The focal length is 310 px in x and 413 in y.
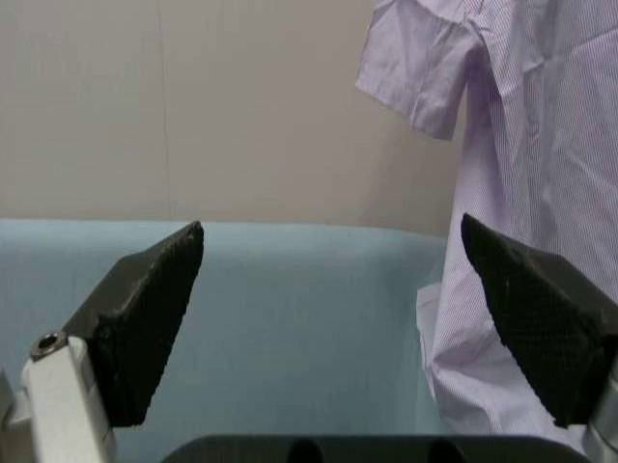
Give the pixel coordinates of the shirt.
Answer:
(521, 174)

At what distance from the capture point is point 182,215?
29.83 inches

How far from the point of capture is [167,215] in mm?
758
